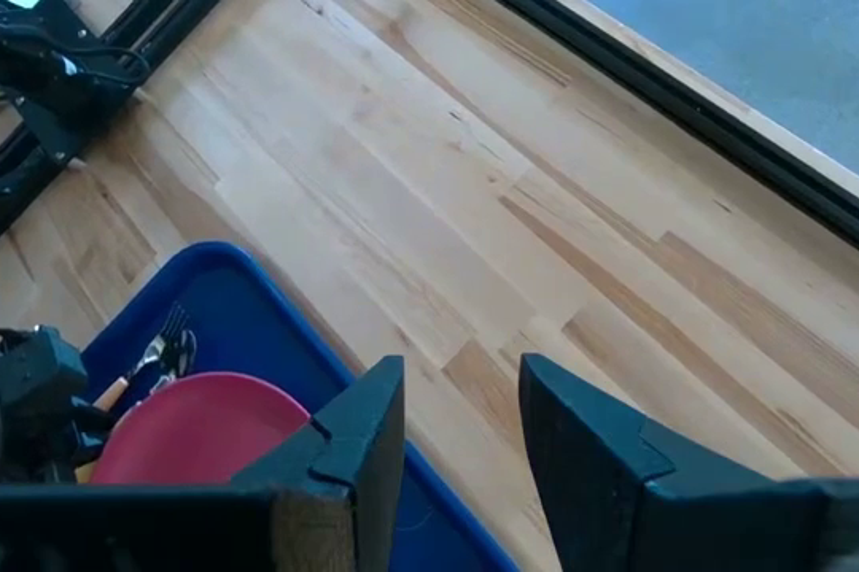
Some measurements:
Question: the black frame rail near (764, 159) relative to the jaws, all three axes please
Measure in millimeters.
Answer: 246 to the right / 10 up / 295 forward

